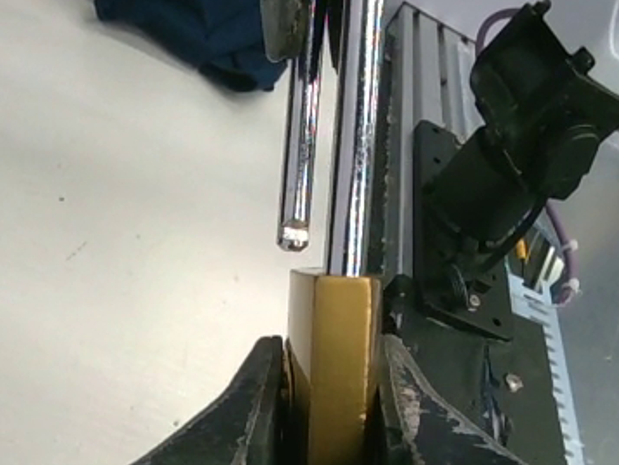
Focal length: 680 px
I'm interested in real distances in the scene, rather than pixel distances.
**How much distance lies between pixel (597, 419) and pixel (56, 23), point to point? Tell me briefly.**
Roughly 41.6 centimetres.

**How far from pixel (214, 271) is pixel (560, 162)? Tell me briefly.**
It's about 20.2 centimetres.

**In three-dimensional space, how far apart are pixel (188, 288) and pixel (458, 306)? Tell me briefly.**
Straight line: 16.6 centimetres.

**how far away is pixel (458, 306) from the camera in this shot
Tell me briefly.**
I'd say 40.7 centimetres.

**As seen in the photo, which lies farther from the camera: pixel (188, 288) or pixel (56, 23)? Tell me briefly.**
Pixel (56, 23) sits farther back.

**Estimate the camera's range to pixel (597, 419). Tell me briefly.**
The camera is 41.2 centimetres from pixel (597, 419).

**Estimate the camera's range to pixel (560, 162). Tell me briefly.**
Looks like 37.8 centimetres.

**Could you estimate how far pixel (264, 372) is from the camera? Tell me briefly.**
The camera is 11.6 centimetres from pixel (264, 372).

